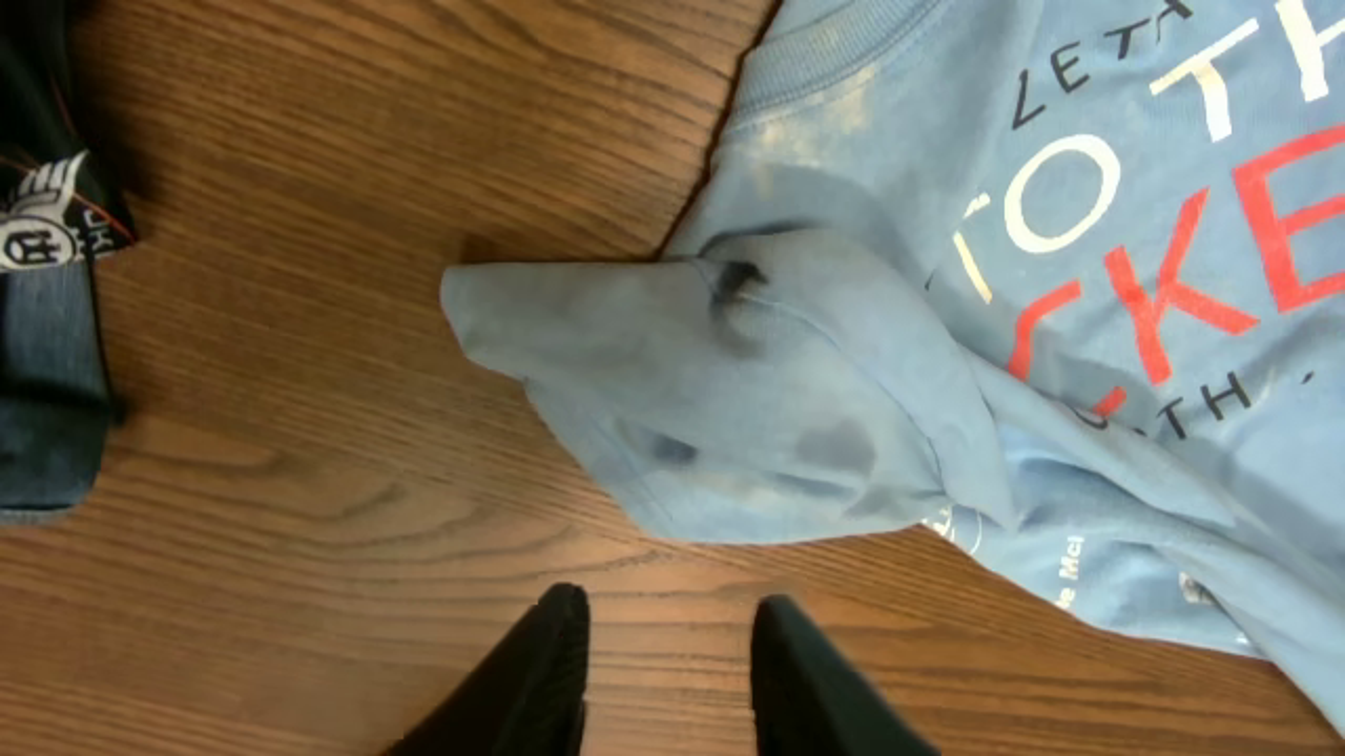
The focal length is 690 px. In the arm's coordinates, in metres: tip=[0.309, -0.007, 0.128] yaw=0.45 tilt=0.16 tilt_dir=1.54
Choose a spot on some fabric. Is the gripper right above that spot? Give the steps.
Fabric: pixel (978, 326)
Spot straight below the gripper: (643, 364)
Offset right in the image ~ 0.113 m
Offset up in the image ~ 0.009 m
Image right, in the arm's axes = (cos(yaw), sin(yaw)) = (cos(0.45), sin(0.45)) = (0.900, 0.435)
Image up, in the arm's axes = (-sin(yaw), cos(yaw)) = (-0.435, 0.900)
Move = offset right * image right + offset up * image up = 0.113 * (0.900, 0.435) + 0.009 * (-0.435, 0.900) = (0.098, 0.057) m
New position = tip + move = (0.309, -0.007) + (0.098, 0.057) = (0.407, 0.050) m
Distance to move = sqrt(0.098**2 + 0.057**2) = 0.113 m
Lined up (within 0.02 m)? 0.113 >= 0.02, so no
